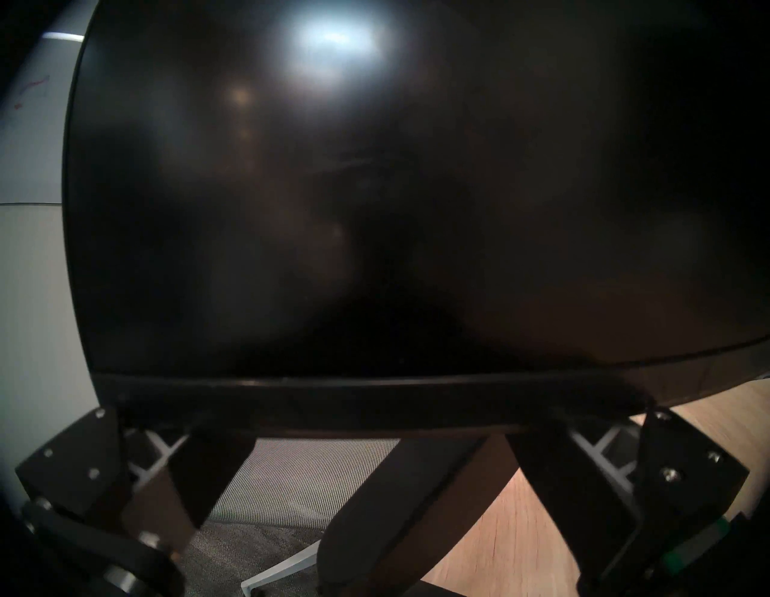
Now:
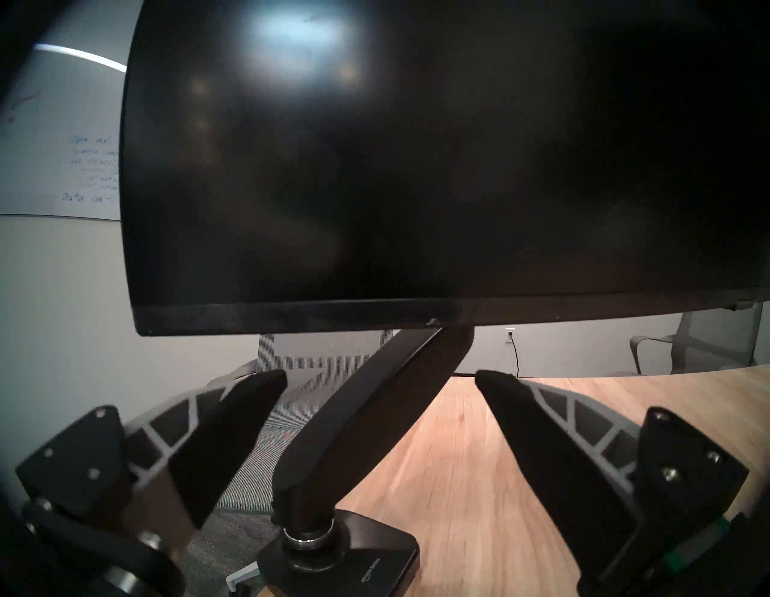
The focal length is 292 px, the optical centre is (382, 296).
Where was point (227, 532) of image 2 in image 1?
[241, 532]
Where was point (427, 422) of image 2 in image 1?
hidden
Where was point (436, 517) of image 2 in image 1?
[504, 572]
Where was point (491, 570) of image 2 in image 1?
out of view
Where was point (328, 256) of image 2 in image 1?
moved
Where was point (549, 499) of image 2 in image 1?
on the gripper
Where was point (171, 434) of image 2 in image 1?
on the gripper
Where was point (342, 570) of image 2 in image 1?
out of view
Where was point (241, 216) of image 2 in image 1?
moved
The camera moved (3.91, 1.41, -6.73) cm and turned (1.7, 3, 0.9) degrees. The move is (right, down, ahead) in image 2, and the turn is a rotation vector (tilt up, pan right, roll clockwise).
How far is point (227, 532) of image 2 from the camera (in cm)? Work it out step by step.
In image 1: (241, 532)
Lens distortion: too large to triangulate
Estimated depth ≈ 98.7 cm
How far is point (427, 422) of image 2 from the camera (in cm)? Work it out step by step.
In image 1: hidden, so can't triangulate
Estimated depth ≈ 44.2 cm
